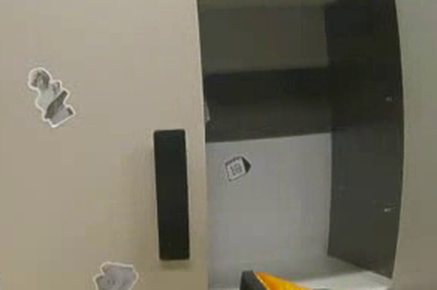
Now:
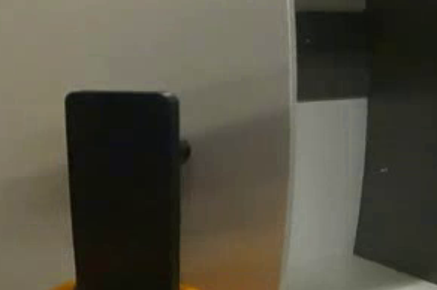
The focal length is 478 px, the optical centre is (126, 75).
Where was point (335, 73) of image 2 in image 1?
[306, 115]
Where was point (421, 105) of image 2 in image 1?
[370, 138]
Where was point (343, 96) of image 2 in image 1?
[313, 132]
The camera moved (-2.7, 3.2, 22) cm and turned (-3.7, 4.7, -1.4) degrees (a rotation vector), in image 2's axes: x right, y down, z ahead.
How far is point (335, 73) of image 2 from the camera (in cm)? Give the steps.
Same point in image 1: (306, 115)
Lens distortion: too large to triangulate
Estimated depth ≈ 53.0 cm
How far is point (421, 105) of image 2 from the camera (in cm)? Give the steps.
Same point in image 1: (370, 138)
Lens distortion: too large to triangulate
Estimated depth ≈ 41.7 cm
